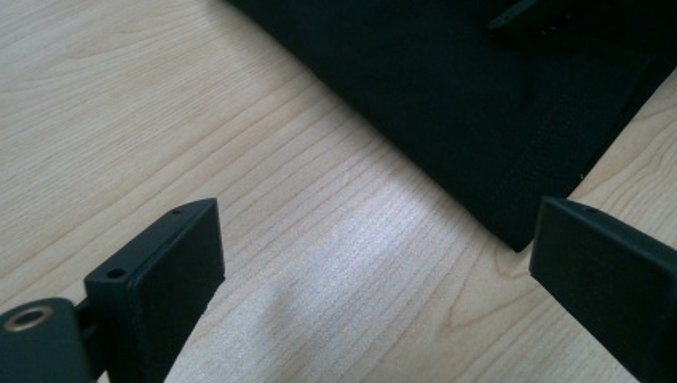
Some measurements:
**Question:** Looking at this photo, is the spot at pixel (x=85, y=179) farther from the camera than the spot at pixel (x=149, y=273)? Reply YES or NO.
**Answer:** YES

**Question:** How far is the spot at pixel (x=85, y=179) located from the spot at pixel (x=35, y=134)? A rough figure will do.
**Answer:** around 4 centimeters

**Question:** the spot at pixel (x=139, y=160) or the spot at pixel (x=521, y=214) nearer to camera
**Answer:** the spot at pixel (x=521, y=214)

